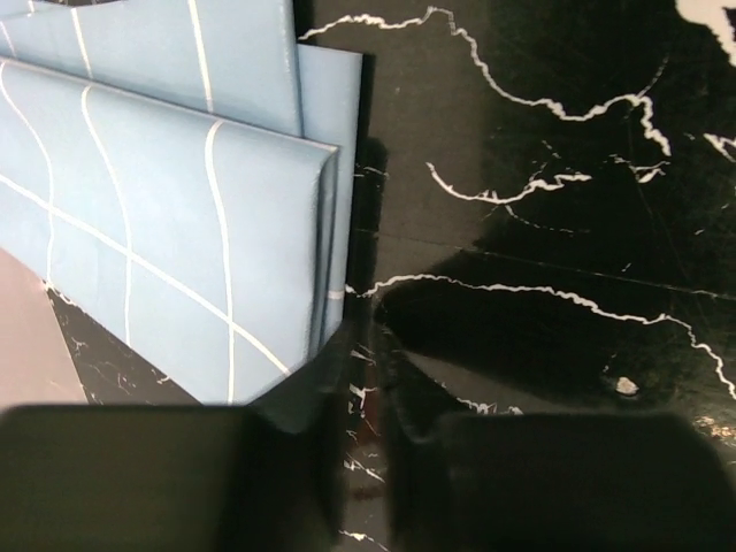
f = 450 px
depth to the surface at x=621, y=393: 11.1cm
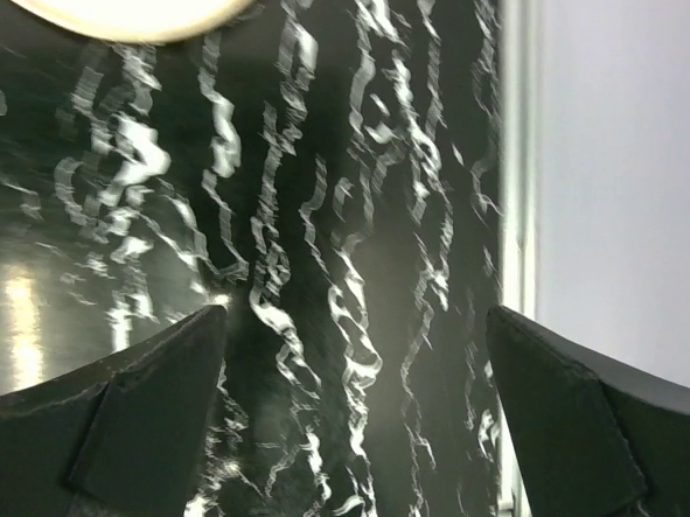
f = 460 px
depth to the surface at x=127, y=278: 30.5cm
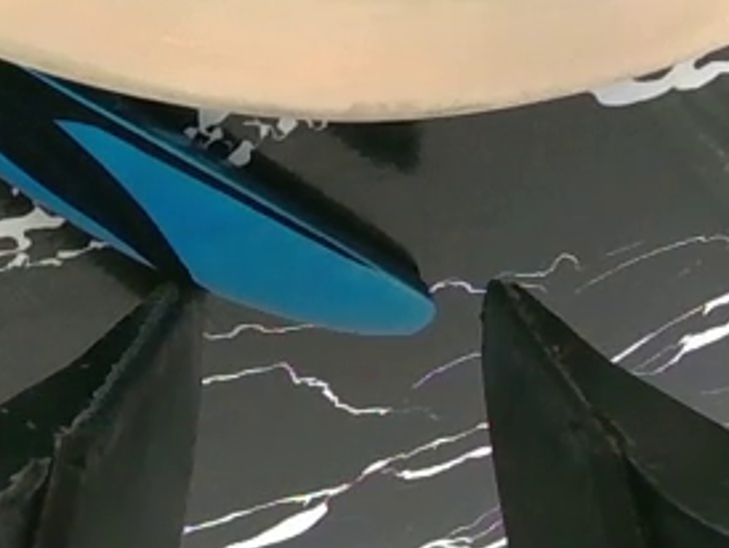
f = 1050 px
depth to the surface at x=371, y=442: 20.6cm
